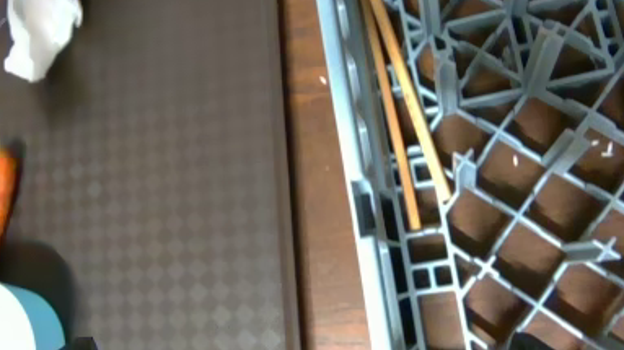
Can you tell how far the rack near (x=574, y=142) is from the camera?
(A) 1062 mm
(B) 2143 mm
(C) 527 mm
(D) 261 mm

D

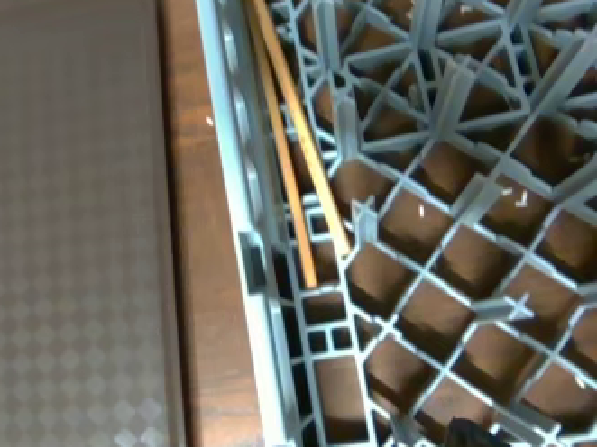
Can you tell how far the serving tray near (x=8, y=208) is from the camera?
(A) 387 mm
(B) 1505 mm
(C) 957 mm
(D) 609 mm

A

